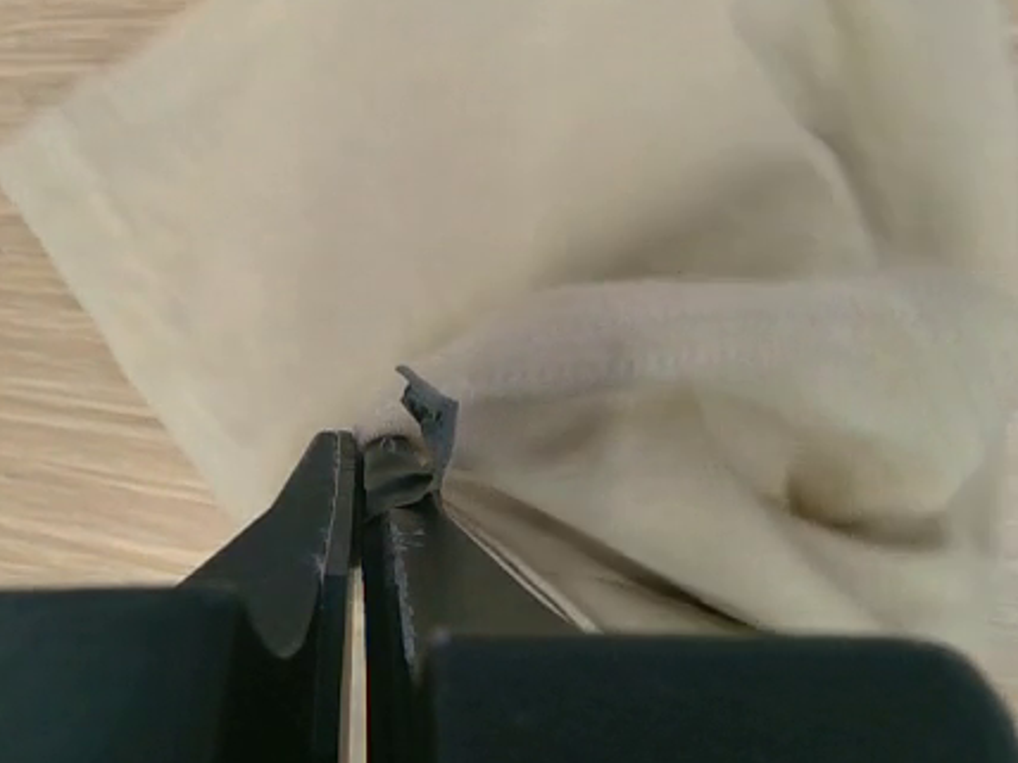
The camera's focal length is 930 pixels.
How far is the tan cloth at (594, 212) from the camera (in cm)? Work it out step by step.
True span ≈ 39.1 cm
Endpoints: (24, 212), (1016, 212)
Span in the image = 1016 − 24 = 992 px
Distance = focal length × true span / span in the image = 930 × 39.1 / 992 = 36.7 cm
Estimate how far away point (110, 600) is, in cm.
3.5
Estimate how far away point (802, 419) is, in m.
0.310
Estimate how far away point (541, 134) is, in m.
0.351
